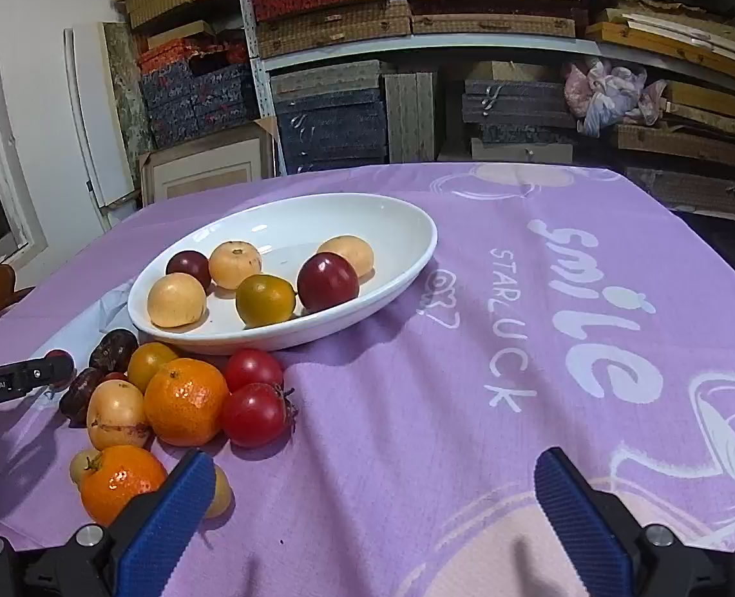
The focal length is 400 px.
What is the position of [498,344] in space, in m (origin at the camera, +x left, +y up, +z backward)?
(-0.079, -0.027, -0.229)

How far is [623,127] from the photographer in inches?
37.55

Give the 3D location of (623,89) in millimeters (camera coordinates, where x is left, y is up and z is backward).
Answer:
(-804, 697, -939)

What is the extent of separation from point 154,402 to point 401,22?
1.322 m

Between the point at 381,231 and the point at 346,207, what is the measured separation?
2.47 inches

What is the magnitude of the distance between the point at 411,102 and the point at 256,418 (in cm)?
131.7

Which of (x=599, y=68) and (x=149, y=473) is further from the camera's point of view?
(x=599, y=68)

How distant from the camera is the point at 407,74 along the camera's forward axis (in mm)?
1196

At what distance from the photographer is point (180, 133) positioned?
1.487 metres

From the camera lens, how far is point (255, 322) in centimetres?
24.1

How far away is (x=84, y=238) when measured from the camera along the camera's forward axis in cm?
127.2

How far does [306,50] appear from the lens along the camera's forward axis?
3.867 feet

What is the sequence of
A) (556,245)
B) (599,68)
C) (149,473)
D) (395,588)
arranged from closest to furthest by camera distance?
(395,588) < (149,473) < (556,245) < (599,68)

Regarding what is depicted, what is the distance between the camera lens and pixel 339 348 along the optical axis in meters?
0.244

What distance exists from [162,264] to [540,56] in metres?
1.396

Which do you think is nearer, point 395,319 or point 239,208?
point 395,319

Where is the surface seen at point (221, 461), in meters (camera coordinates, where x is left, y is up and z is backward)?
(0.076, -0.082, -0.182)

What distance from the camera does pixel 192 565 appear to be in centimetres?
13.1

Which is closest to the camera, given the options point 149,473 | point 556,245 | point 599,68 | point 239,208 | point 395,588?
point 395,588

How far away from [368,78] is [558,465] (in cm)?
140.2

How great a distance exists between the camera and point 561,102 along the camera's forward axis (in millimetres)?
1088

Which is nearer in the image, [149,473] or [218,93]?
[149,473]

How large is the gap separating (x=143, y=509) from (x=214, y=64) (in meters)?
1.878
